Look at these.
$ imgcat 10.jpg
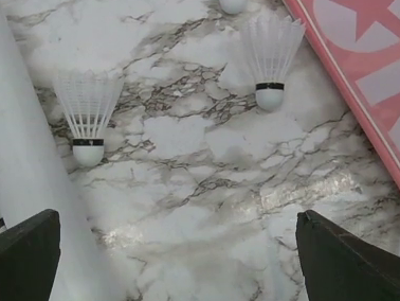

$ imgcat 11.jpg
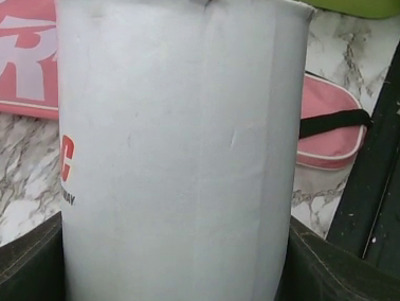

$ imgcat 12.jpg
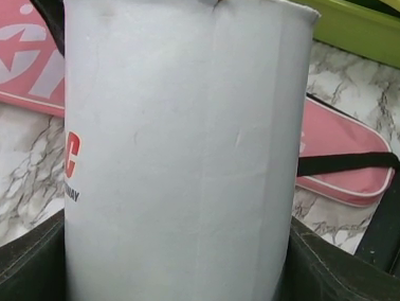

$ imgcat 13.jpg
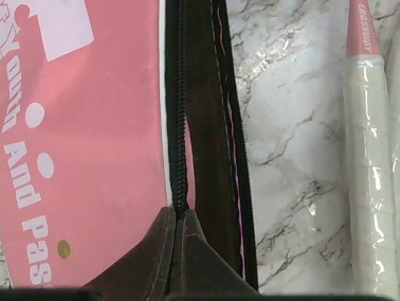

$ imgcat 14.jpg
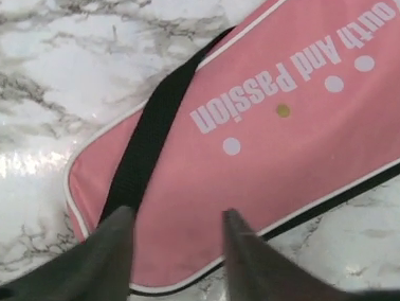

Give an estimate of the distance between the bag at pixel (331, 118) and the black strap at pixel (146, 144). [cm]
11.2
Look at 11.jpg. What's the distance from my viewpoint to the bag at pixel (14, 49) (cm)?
43.1
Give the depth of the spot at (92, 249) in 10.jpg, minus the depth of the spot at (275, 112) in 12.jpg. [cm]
22.2
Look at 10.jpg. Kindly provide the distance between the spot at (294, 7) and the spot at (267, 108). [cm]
10.2
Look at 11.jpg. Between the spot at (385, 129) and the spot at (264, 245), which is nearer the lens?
spot at (264, 245)
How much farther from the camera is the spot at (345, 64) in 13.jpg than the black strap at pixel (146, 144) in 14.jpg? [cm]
3.6
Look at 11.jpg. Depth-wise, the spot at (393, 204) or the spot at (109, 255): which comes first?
spot at (109, 255)
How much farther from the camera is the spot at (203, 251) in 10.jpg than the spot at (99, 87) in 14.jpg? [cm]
10.6
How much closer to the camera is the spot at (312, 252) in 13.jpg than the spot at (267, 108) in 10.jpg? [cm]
9.9
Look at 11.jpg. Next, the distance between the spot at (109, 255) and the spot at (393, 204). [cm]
34.8
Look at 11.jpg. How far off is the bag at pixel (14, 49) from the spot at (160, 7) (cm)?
40.5
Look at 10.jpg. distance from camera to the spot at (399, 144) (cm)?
36.5
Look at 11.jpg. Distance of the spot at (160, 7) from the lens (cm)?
7.9
